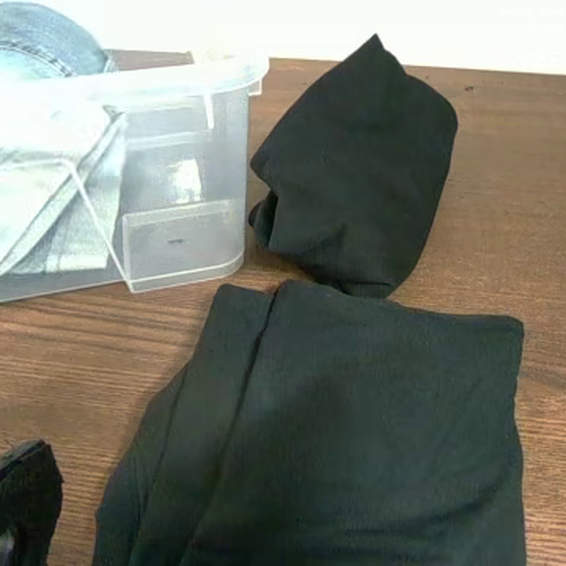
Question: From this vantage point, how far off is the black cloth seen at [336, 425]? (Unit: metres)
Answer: 0.228 meters

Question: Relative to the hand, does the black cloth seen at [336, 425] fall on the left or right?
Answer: Right

